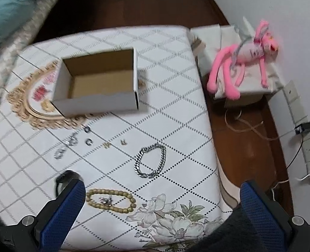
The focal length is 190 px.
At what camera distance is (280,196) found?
2.287 ft

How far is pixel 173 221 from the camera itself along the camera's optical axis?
1.023ft

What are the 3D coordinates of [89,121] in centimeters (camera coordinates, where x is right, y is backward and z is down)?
(-14.3, -39.0, -1.1)

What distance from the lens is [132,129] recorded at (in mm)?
383

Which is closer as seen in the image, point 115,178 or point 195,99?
point 115,178

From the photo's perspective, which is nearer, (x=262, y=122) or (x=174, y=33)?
(x=174, y=33)

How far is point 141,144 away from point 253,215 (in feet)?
0.977

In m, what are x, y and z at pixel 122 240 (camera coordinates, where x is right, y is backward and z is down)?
(-0.064, -0.295, 0.212)

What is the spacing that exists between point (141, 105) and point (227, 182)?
10.54 inches

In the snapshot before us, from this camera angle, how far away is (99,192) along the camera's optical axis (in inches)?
12.91

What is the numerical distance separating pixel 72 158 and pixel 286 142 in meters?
0.857

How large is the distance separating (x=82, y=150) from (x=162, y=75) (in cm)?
25.5

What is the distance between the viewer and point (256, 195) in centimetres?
8.5

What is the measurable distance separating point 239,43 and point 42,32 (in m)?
1.447

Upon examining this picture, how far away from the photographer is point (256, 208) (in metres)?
0.082

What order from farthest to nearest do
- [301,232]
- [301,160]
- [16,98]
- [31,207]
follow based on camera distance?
1. [301,160]
2. [16,98]
3. [31,207]
4. [301,232]

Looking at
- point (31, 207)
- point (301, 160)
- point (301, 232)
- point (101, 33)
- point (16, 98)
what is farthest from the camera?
point (301, 160)

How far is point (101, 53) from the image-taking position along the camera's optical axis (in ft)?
1.253

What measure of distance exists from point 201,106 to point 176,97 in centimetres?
6.0

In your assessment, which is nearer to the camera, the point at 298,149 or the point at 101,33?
the point at 101,33

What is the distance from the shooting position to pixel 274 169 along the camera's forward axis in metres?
0.775

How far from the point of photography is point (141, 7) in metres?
1.263

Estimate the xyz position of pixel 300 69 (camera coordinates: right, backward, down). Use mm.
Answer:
(579, -550, -233)
